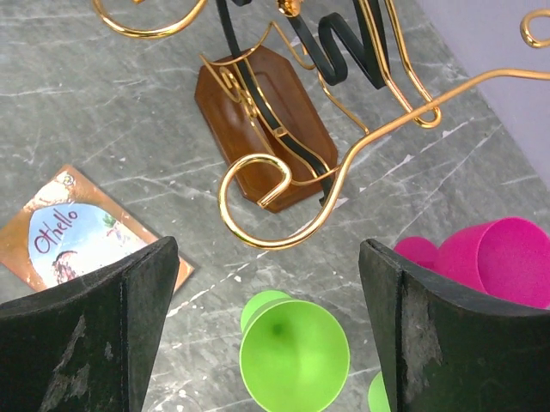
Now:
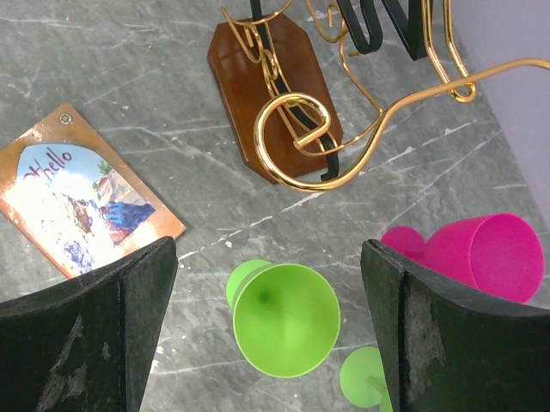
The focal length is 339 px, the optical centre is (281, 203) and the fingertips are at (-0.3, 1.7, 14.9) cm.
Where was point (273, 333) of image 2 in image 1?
[289, 366]
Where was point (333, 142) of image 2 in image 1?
[325, 167]
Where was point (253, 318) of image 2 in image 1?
[268, 351]
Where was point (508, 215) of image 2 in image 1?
[513, 219]
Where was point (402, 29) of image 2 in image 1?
[361, 61]
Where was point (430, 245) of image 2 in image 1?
[440, 254]
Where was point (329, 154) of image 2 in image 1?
[322, 179]
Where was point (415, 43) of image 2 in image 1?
[375, 73]
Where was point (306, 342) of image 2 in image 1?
[320, 375]
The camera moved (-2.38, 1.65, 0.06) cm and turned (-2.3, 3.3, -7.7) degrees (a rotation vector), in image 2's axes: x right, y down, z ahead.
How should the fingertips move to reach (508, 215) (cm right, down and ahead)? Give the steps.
Match in image 1: (513, 219)
Lens distortion: small
Corrected for the turn = (513, 219) rotated by (2.3, -3.3, 7.7) degrees = (482, 234)
Disparity in x = 482 − 508 = -26 px
Pixels from centre = 482 − 281 = 201 px
Depth = (focal length × move right − pixels from centre × move ahead) ÷ disparity = (339 × (-2.38) − 201 × 0.06) ÷ (-26) = (-806.82 − 12.06) ÷ (-26) = -818.88 ÷ (-26) = 31.5 cm
Right of the camera ≈ 21.4 cm
Down from the camera ≈ 1.2 cm
From the fingertips = (right, down, depth) − fingertips = (21.4, 1.2, 31.5) − (-0.3, 1.7, 14.9) = (21.7, -0.5, 16.6) cm
Is that point where the fingertips would close? no
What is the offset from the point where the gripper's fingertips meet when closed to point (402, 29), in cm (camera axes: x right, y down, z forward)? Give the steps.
Match in image 1: (361, 61)
Lens distortion: small
Corrected for the turn = (361, 61) rotated by (2.3, -3.3, 7.7) degrees = (361, 58)
Disparity in x = 361 − 402 = -41 px
Pixels from centre = 361 − 281 = 80 px
Depth = (focal length × move right − pixels from centre × move ahead) ÷ disparity = (339 × (-2.38) − 80 × 0.06) ÷ (-41) = (-806.82 − 4.8) ÷ (-41) = -811.62 ÷ (-41) = 19.8 cm
Right of the camera ≈ 7.2 cm
Down from the camera ≈ -10.3 cm
From the fingertips = (right, down, depth) − fingertips = (7.2, -10.3, 19.8) − (-0.3, 1.7, 14.9) = (7.5, -12.0, 4.9) cm
Is that point where the fingertips would close? no
